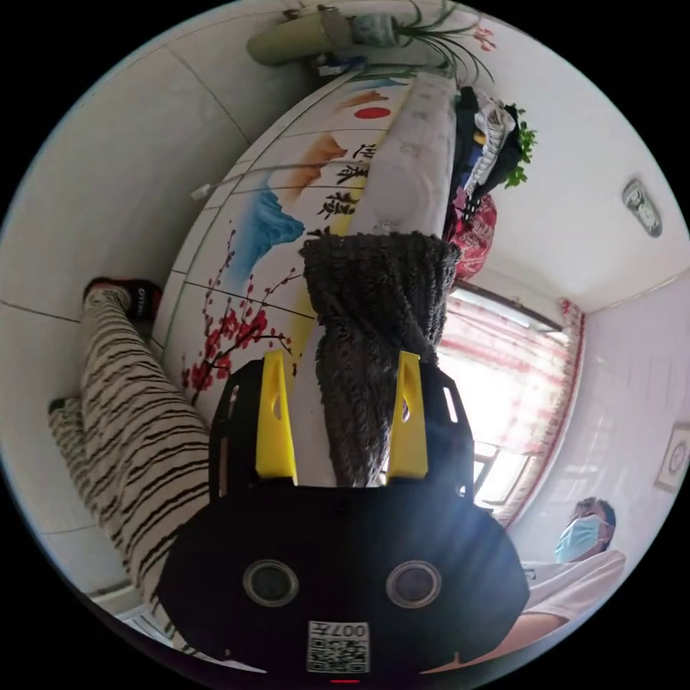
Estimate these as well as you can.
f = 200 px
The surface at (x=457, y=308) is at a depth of 89.0 inches.
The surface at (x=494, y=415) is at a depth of 84.8 inches.
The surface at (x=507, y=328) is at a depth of 82.2 inches.
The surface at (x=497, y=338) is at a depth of 84.0 inches.
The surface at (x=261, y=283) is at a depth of 16.1 inches.
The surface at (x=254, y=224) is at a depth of 17.1 inches.
